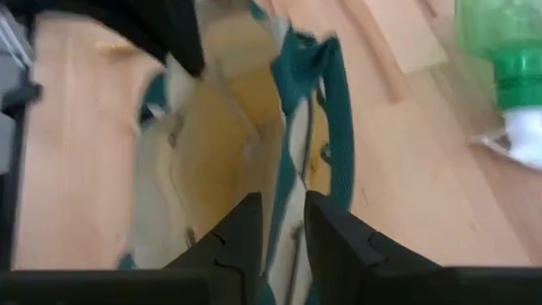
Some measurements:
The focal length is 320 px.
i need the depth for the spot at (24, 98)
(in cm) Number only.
37.7
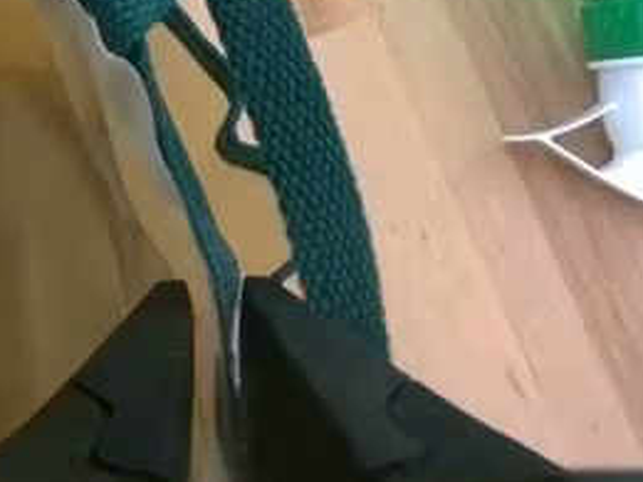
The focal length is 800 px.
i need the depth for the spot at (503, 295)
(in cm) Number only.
24.4
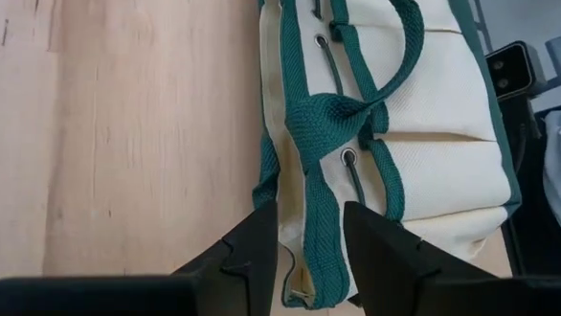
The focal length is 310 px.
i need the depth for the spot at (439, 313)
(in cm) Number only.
5.1
